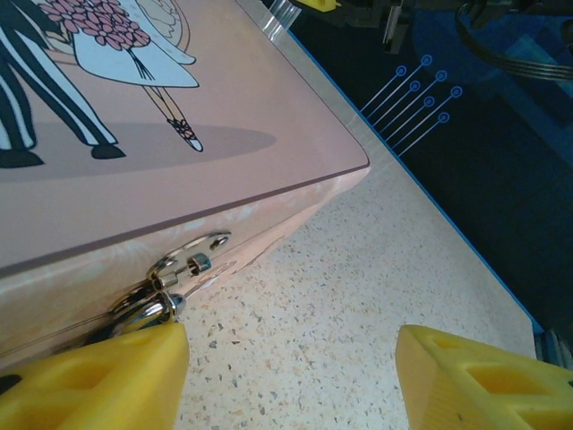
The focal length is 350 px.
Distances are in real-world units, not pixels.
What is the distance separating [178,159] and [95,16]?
4.9cm

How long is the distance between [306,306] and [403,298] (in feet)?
0.40

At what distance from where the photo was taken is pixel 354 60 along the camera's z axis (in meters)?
0.64

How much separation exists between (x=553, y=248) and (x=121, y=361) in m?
0.63

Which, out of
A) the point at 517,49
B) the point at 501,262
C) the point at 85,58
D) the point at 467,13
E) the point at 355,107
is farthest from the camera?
the point at 355,107

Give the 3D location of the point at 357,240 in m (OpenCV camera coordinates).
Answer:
(0.062, 0.022, 0.302)

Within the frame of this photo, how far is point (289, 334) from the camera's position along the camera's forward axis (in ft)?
0.61

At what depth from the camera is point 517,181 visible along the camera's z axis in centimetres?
53.6

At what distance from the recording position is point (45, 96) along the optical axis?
0.06 m

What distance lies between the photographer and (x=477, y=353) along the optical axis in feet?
0.24

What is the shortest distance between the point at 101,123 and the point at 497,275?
0.62m

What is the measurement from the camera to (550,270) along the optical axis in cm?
53.1

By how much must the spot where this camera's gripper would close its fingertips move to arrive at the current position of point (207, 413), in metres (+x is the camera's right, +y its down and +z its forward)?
(-0.032, 0.042, 0.040)

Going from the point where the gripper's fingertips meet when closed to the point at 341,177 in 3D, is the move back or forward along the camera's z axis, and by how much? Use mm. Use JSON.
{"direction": "forward", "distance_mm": 34}

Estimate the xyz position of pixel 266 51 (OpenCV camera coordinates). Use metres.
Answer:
(-0.009, -0.074, 0.158)

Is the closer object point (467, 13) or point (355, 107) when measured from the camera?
point (467, 13)

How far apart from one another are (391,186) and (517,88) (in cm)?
26.4

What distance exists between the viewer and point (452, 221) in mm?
596

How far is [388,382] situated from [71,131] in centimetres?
21.6

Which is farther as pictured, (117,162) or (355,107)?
(355,107)

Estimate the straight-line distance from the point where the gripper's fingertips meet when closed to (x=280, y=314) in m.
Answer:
0.10

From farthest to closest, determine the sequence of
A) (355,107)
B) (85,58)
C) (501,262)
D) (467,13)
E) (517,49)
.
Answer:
(355,107)
(501,262)
(517,49)
(467,13)
(85,58)

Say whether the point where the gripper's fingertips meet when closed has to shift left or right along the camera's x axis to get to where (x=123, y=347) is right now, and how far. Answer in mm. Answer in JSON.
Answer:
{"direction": "left", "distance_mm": 37}

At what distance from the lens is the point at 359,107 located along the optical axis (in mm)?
653

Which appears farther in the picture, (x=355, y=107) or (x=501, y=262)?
(x=355, y=107)

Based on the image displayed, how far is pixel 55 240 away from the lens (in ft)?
0.16

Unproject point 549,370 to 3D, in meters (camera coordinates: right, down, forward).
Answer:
(0.050, 0.030, 0.066)
